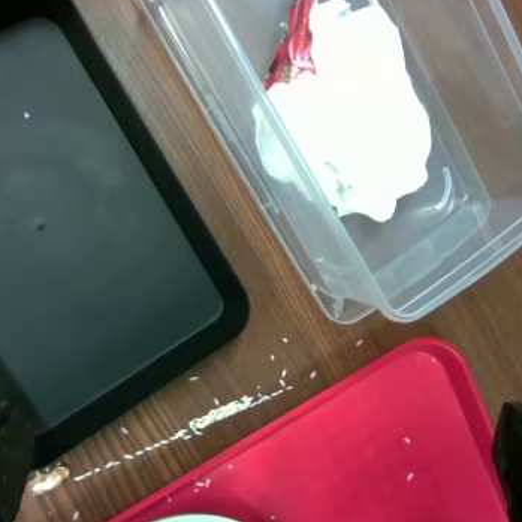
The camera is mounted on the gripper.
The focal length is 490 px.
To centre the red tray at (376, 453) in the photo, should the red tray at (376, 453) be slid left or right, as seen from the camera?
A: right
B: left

B: left

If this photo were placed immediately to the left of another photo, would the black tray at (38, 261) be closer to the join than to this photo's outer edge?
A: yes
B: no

B: no

